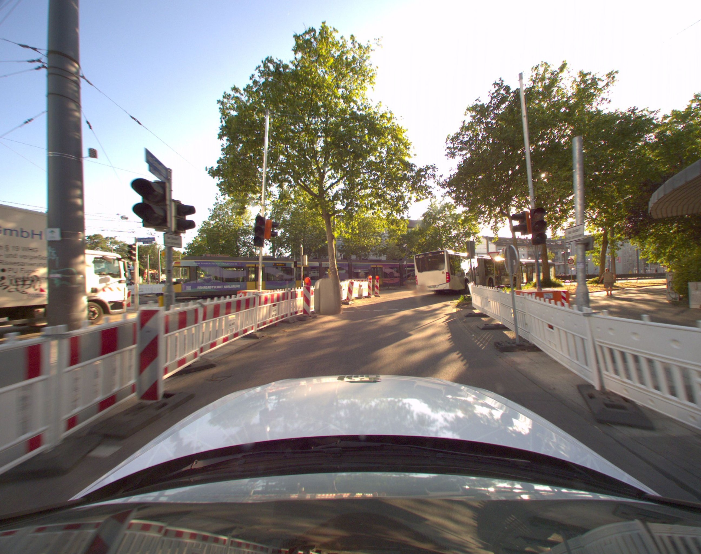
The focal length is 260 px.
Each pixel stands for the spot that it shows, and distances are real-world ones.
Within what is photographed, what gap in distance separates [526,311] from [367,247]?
43.2 meters

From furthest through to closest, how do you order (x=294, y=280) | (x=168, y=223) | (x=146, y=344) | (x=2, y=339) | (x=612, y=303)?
(x=294, y=280)
(x=612, y=303)
(x=2, y=339)
(x=168, y=223)
(x=146, y=344)

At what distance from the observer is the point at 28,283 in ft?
22.9

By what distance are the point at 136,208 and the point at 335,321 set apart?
239 inches

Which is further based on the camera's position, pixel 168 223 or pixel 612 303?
pixel 612 303

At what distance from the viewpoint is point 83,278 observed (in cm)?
684

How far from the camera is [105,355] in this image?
266 cm

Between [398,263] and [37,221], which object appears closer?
[37,221]

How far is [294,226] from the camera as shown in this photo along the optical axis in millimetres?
43295

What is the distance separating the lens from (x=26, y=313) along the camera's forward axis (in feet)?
23.9

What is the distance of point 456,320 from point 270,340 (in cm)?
608

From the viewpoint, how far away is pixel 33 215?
7096mm

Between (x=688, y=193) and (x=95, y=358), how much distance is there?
11310mm

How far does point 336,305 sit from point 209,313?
324 inches

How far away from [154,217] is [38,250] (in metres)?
6.04

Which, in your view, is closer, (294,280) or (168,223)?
(168,223)

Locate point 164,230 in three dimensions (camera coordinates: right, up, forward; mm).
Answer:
(-3248, 759, 4450)

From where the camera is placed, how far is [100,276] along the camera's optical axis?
29.1 feet

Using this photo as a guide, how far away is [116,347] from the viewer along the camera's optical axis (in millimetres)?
2780

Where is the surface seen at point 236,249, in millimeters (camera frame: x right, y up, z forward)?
(-22745, 4998, 50214)

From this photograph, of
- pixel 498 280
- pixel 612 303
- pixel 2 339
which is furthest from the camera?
pixel 498 280

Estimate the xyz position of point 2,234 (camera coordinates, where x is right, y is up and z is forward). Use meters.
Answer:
(-8.72, 0.99, 6.49)

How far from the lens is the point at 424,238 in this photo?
5925 centimetres
